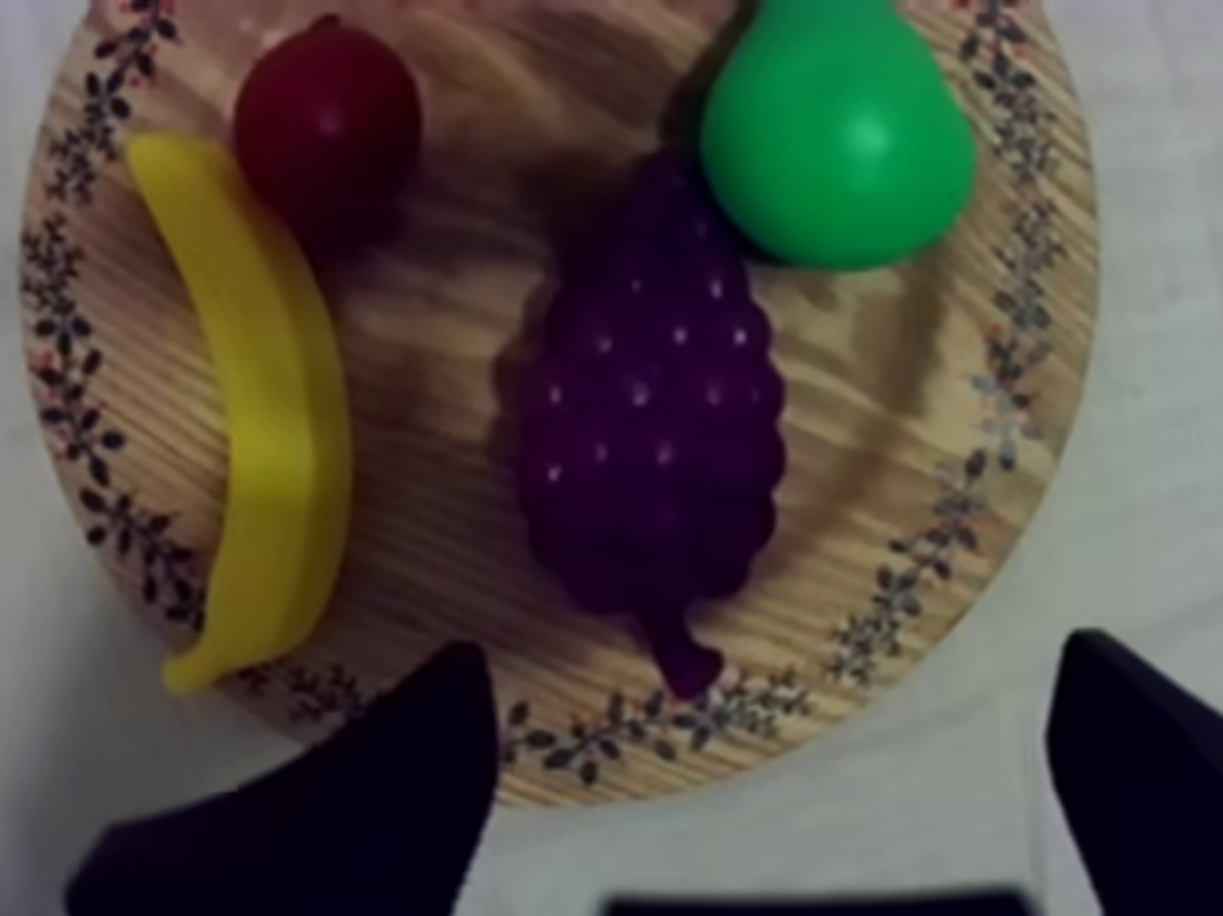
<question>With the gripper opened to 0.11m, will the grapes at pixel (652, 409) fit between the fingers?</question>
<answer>yes</answer>
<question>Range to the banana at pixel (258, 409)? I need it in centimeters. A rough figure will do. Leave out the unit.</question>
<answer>21</answer>
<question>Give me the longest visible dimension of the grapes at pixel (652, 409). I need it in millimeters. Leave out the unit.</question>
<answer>126</answer>
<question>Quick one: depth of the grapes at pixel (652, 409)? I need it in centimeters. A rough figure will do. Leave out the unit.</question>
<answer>22</answer>
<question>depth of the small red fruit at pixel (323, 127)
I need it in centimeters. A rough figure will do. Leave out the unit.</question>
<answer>20</answer>
